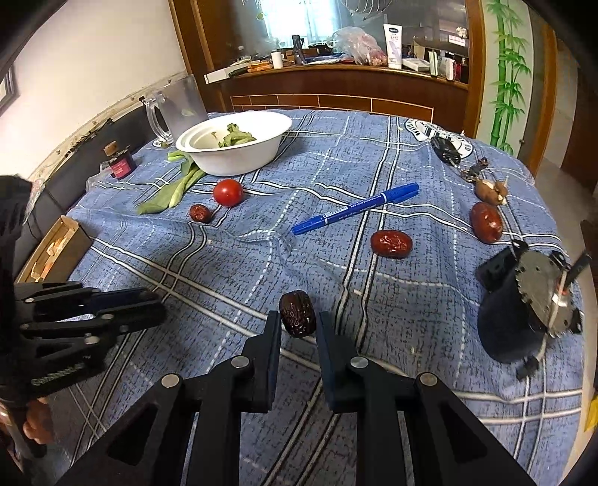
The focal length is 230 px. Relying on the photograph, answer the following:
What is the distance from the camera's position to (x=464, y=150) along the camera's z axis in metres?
0.252

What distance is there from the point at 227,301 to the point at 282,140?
10.22 inches

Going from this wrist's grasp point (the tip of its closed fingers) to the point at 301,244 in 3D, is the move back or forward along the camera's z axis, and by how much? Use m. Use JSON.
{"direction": "forward", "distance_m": 0.053}

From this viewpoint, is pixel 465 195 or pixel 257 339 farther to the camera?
pixel 465 195

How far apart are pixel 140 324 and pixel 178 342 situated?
32 millimetres

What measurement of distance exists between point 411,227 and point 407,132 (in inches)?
8.60

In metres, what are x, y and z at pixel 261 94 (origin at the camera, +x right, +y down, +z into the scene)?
(-0.146, -0.710, 0.805)

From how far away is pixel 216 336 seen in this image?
14.3 cm

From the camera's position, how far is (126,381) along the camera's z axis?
0.123 m

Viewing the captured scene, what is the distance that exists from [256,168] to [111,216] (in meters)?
0.239

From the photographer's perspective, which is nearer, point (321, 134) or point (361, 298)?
point (361, 298)

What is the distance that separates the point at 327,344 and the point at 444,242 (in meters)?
0.138

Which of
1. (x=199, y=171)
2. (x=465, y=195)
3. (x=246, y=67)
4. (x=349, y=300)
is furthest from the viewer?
(x=246, y=67)

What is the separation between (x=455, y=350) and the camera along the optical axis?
0.106 meters

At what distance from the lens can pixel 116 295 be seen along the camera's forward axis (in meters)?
0.130

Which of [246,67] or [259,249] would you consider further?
[246,67]

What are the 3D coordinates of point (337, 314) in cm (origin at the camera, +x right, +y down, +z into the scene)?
(2.5, 3.4, 13.2)

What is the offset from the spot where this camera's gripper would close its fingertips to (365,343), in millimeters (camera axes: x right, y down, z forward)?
(39, 14, -7)

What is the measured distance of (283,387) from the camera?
0.386 ft

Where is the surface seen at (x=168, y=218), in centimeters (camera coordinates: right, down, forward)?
(-15.1, -4.6, 23.9)

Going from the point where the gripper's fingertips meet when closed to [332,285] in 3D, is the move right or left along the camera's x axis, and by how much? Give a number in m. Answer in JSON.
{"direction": "right", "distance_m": 0.022}

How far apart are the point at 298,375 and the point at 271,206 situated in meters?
0.147

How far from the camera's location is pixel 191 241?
205 mm

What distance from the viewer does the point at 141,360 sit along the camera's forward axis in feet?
0.442

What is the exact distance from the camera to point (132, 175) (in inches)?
14.59

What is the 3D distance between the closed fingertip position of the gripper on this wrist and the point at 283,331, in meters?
0.017

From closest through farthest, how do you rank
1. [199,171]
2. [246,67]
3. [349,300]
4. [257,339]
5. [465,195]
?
[257,339] → [349,300] → [465,195] → [199,171] → [246,67]
